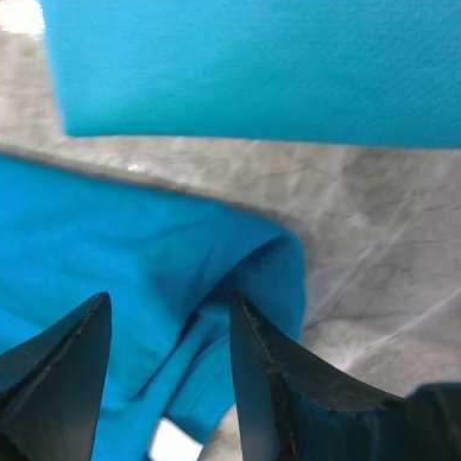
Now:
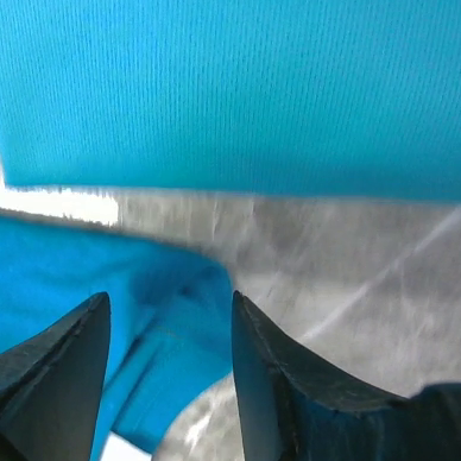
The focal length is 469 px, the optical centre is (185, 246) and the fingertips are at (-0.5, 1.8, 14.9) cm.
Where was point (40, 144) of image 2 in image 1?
[95, 94]
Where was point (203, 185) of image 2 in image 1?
[276, 137]
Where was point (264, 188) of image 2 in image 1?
[350, 141]
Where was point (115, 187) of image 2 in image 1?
[184, 136]
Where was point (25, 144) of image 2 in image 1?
[80, 93]
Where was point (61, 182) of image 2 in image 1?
[119, 133]
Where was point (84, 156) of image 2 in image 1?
[136, 107]
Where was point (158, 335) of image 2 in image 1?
[214, 313]
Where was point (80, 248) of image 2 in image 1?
[140, 208]
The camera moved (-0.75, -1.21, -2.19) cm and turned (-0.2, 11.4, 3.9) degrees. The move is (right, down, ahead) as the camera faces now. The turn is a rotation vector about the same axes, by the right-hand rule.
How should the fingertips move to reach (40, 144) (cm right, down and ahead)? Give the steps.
Match in image 1: (95, 94)
Lens distortion: small
Without the rotation = (95, 94) rotated by (0.2, -11.4, -3.9) degrees = (-18, 93)
Shift in x = -18 - 40 = -58 px
Pixels from centre = -18 - 185 = -203 px
Depth = (focal length * move right - pixels from centre * move ahead) / shift = (469 * (-0.75) - (-203) * (-2.19)) / (-58) = (-351.75 - 444.57) / (-58) = -796.32 / (-58) = 13.7 cm
Right of the camera = (x - centre x) * depth / focal length = (40 - 185) * 13.7 / 469 = -4.2 cm
Down from the camera = (y - centre y) * depth / focal length = (144 - 246) * 13.7 / 469 = -3.0 cm
Offset = (right, down, depth) - fingertips = (-4.2, -3.0, 13.7) - (-0.5, 1.8, 14.9) = (-3.7, -4.8, -1.2) cm
Would closing now pinch that exact spot? no
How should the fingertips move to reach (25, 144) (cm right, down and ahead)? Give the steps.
Match in image 1: (80, 93)
Lens distortion: small
Without the rotation = (80, 93) rotated by (0.2, -11.4, -3.9) degrees = (-35, 92)
Shift in x = -35 - 25 = -60 px
Pixels from centre = -35 - 185 = -220 px
Depth = (focal length * move right - pixels from centre * move ahead) / shift = (469 * (-0.75) - (-220) * (-2.19)) / (-60) = (-351.75 - 481.8) / (-60) = -833.55 / (-60) = 13.9 cm
Right of the camera = (x - centre x) * depth / focal length = (25 - 185) * 13.9 / 469 = -4.7 cm
Down from the camera = (y - centre y) * depth / focal length = (144 - 246) * 13.9 / 469 = -3.0 cm
Offset = (right, down, depth) - fingertips = (-4.7, -3.0, 13.9) - (-0.5, 1.8, 14.9) = (-4.2, -4.8, -1.0) cm
Would closing now pinch that exact spot? no
